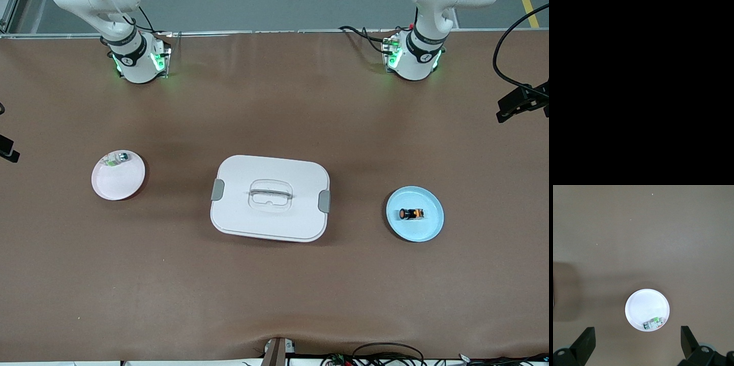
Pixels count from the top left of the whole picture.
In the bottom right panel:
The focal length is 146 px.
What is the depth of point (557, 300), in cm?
62.2
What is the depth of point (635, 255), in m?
0.593
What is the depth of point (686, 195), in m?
0.559
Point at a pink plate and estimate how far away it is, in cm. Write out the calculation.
Position in the image: (641, 309)
Opposite edges: (625, 310), (669, 310)
Apparent size = 669 - 625 = 44 px
Real size ≈ 18.6 cm
Depth = focal length · real size / apparent size = 146 · 18.6 / 44 = 61.7 cm
